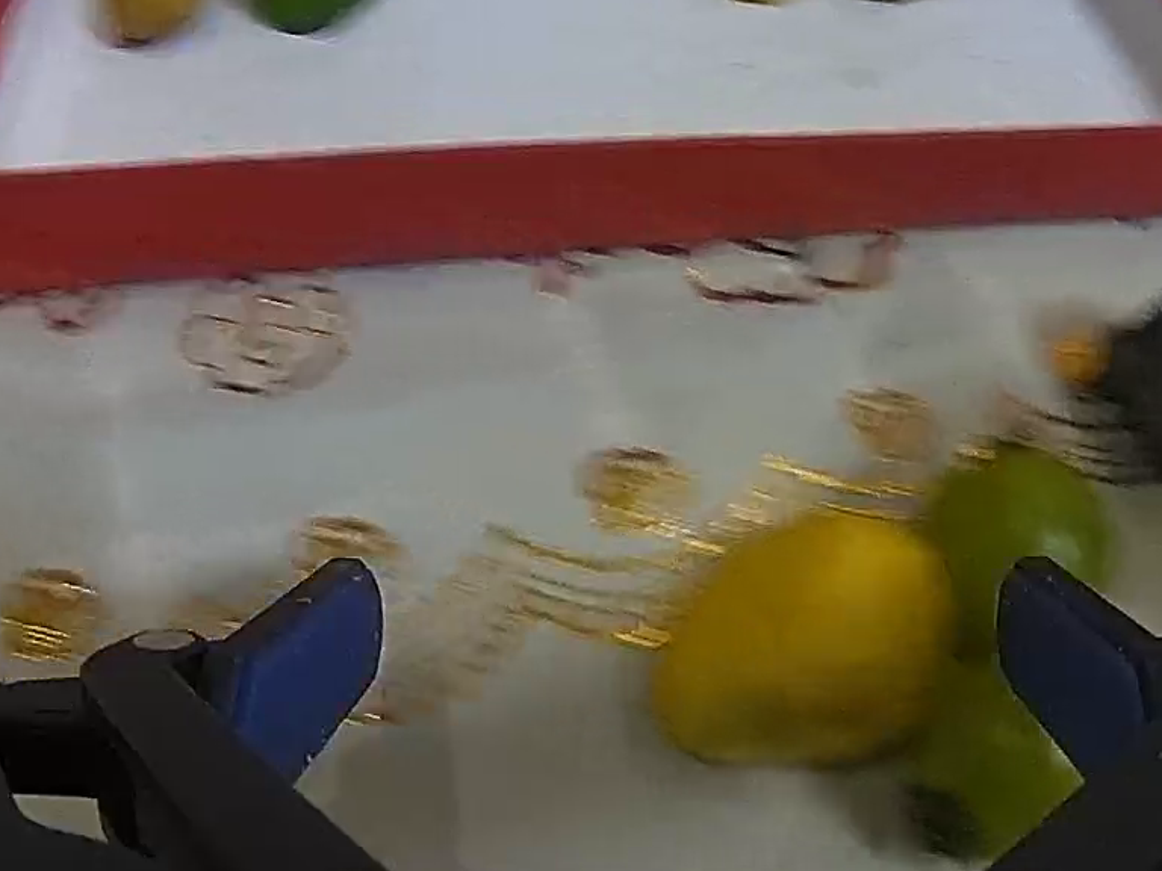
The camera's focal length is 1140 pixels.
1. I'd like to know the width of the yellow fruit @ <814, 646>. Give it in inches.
Roughly 1.6 inches.
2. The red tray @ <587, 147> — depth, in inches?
Roughly 8.2 inches.
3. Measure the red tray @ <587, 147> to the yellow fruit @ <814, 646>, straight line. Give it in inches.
Roughly 4.0 inches.
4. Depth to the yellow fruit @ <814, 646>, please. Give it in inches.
Roughly 5.9 inches.
